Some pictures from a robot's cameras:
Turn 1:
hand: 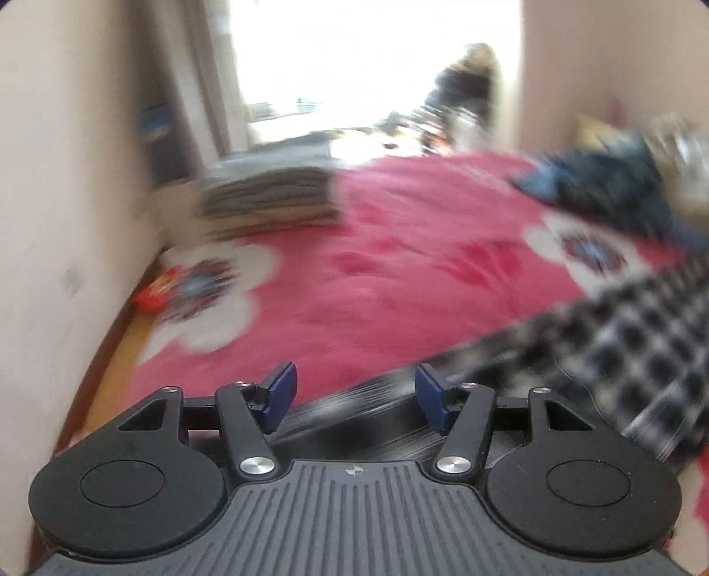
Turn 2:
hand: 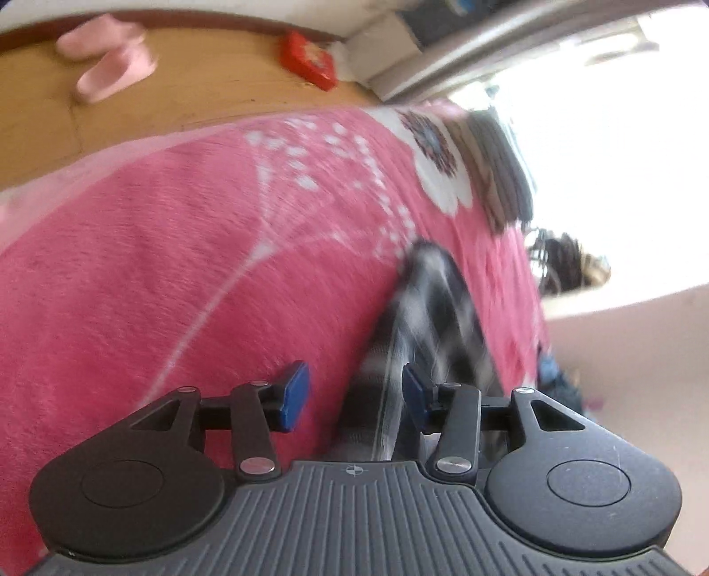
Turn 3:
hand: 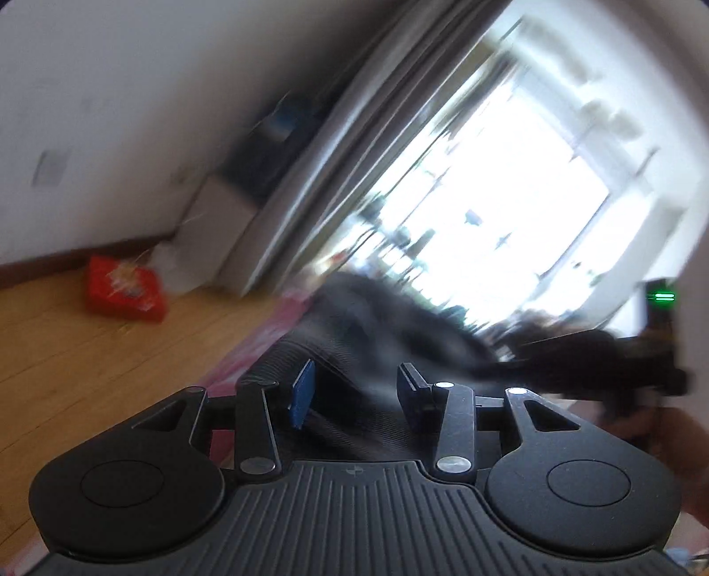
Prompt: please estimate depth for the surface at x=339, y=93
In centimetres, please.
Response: 102.3 centimeters

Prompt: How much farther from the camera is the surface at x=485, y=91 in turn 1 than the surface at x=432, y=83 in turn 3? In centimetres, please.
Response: 64.4 centimeters

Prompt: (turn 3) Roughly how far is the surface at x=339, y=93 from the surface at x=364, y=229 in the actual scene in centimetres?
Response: 81.7 centimeters

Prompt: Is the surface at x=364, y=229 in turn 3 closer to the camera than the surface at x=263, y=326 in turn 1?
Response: No

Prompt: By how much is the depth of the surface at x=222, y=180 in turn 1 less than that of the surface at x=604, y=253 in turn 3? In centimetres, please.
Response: 162.1 centimeters

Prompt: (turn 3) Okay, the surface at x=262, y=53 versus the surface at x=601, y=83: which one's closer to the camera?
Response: The surface at x=262, y=53

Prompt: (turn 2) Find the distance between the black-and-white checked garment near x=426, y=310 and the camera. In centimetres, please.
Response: 23.9 centimeters

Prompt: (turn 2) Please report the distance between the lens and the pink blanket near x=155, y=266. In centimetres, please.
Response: 12.0 centimeters

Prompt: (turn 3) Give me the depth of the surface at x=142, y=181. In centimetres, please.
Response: 73.1 centimeters

